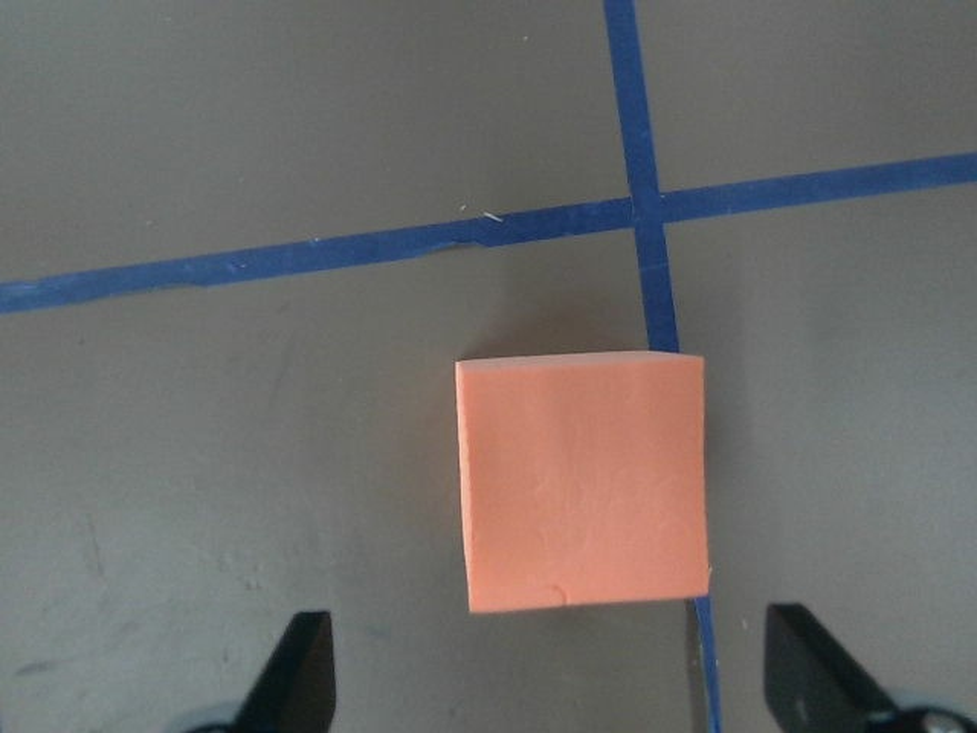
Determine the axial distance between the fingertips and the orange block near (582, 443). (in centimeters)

1.5

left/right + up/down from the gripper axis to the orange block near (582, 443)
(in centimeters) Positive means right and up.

1.0, 3.8

